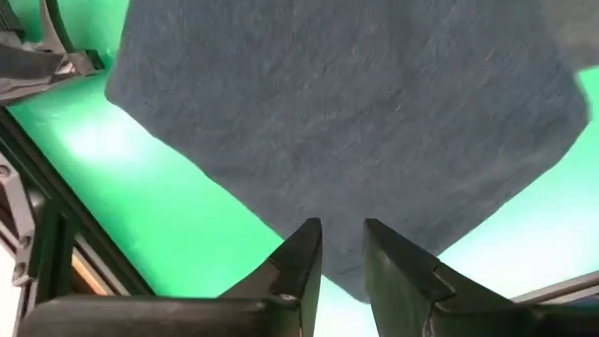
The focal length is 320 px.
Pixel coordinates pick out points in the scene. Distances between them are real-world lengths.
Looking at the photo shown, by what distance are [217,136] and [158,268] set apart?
13.7cm

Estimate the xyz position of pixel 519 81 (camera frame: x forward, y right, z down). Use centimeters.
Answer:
(18.6, 12.7, -5.0)

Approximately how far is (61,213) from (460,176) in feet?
0.94

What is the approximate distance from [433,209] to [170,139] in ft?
0.62

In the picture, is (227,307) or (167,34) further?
(167,34)

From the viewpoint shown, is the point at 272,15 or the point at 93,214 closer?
the point at 272,15

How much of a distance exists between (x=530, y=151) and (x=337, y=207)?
0.413ft

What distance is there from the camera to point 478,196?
0.707 feet

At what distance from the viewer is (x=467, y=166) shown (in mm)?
204

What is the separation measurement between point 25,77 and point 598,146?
0.34 metres

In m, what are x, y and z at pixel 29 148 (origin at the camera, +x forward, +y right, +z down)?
(0.233, -0.195, -0.014)

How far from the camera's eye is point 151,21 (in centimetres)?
20.0

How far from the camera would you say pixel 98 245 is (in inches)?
10.15

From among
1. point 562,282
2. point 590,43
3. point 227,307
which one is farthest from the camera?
point 562,282

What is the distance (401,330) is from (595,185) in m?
0.22

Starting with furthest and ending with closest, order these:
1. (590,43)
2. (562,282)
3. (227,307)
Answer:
(562,282) → (590,43) → (227,307)

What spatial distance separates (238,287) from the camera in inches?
2.42

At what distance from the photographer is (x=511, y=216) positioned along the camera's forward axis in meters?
0.22

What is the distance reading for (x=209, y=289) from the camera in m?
0.28

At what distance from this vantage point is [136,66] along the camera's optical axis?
0.21m

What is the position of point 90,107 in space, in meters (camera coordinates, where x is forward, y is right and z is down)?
(0.229, -0.148, -0.043)

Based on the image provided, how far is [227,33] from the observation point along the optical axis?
0.643 feet

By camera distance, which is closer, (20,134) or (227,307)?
(227,307)
